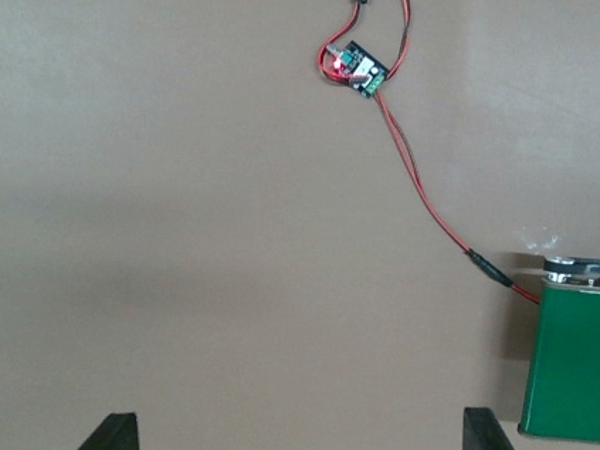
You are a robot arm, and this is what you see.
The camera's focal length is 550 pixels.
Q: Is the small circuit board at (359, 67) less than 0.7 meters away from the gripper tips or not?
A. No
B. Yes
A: B.
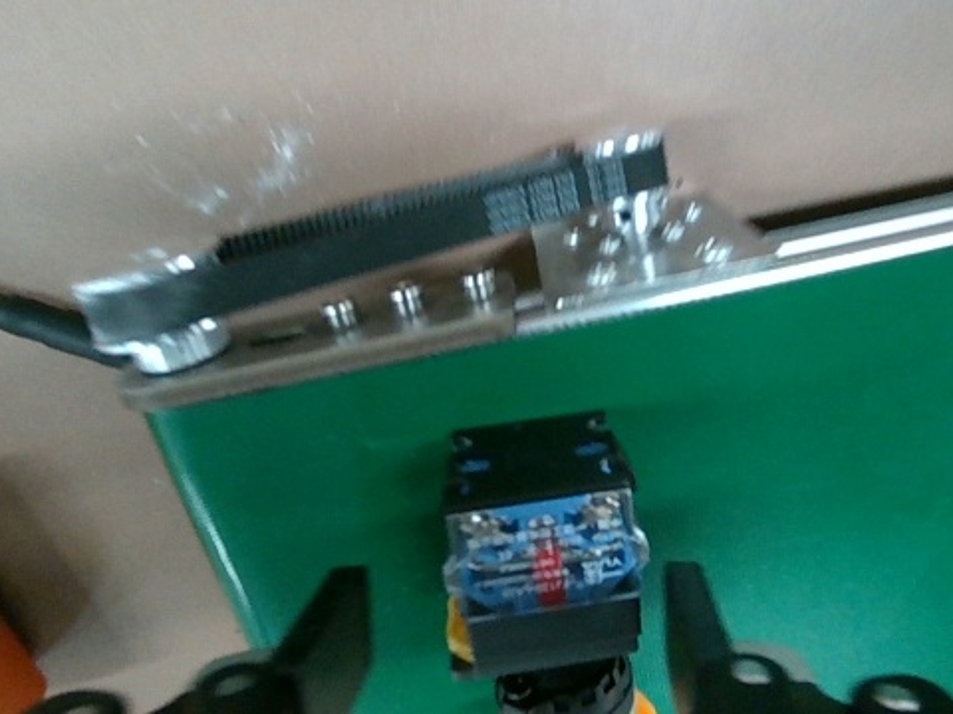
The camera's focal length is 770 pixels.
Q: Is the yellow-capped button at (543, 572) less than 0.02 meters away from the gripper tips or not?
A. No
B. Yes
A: A.
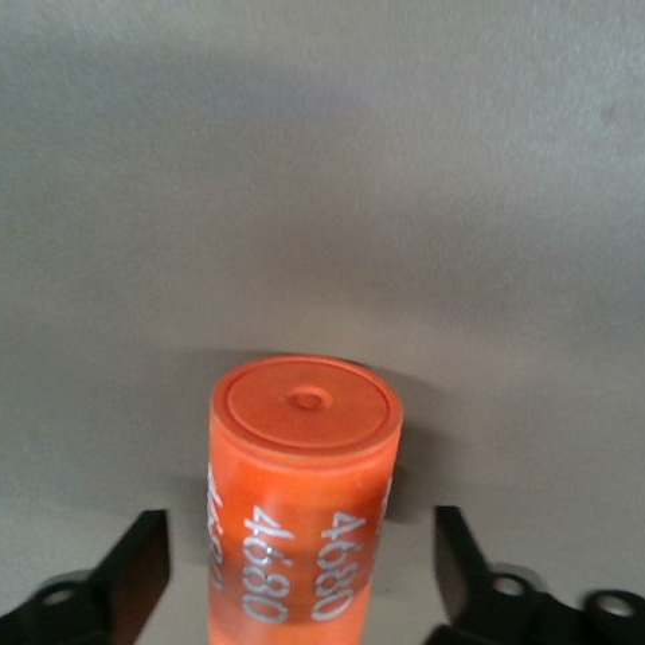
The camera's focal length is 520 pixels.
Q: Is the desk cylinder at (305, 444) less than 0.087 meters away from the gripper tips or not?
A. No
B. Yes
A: B.
